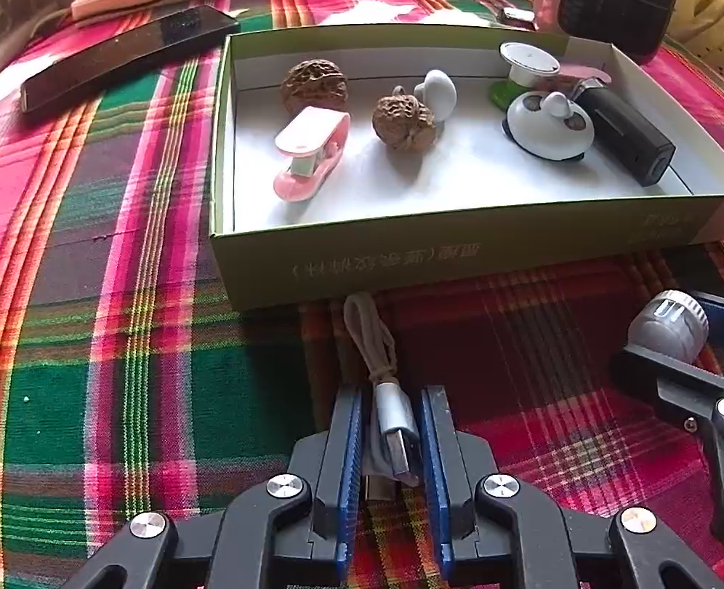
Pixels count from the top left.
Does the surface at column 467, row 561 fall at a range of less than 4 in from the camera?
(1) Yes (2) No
1
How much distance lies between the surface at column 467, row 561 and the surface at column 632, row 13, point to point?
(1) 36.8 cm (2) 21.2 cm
1
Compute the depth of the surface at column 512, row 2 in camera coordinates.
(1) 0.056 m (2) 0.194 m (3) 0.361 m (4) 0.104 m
3
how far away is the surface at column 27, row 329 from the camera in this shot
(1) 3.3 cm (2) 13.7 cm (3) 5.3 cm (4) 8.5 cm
2
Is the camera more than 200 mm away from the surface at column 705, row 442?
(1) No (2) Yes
1
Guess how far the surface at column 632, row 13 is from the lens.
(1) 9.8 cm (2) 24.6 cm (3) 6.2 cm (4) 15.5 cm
2
